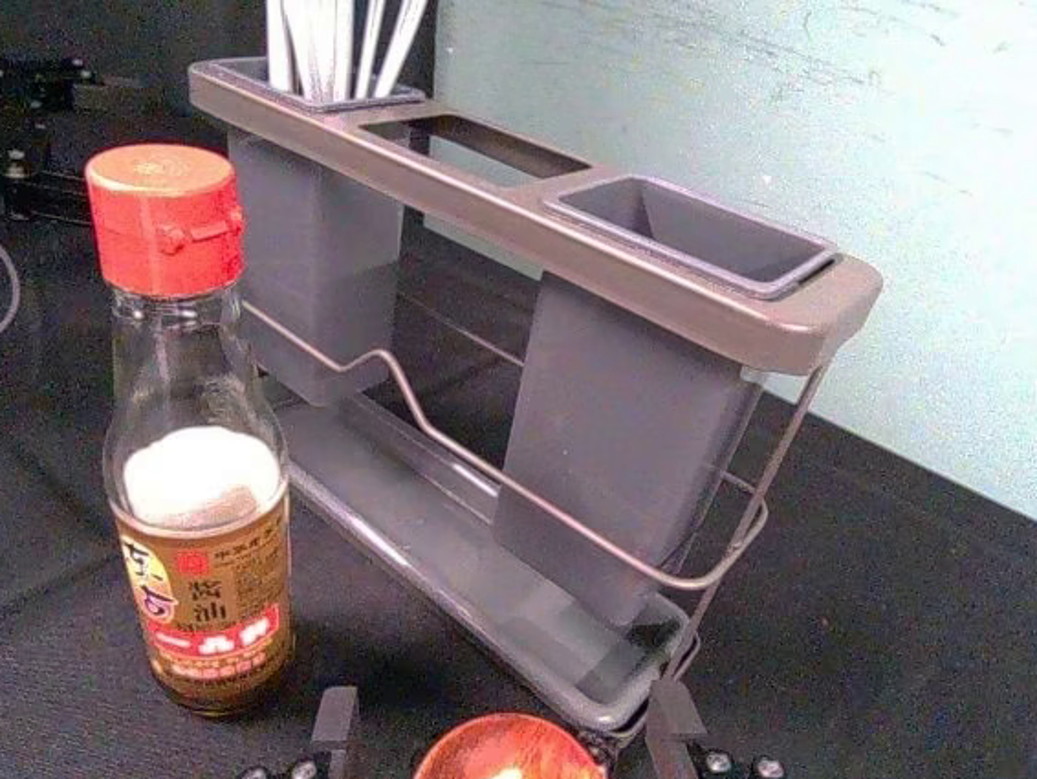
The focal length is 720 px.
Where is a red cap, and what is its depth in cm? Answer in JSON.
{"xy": [169, 219], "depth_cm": 14.1}
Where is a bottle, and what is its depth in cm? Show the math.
Position in the image: (193, 459)
Opposite edges: (107, 434), (277, 425)
Span in the image = √((277 − 107)² + (434 − 425)²) = 170 px
True span ≈ 4.1 cm
Depth = focal length × true span ÷ span in the image = 720 × 4.1 ÷ 170 = 17.4 cm
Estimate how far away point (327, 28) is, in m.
0.24
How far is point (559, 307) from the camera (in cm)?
19.7
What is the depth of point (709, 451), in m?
0.19
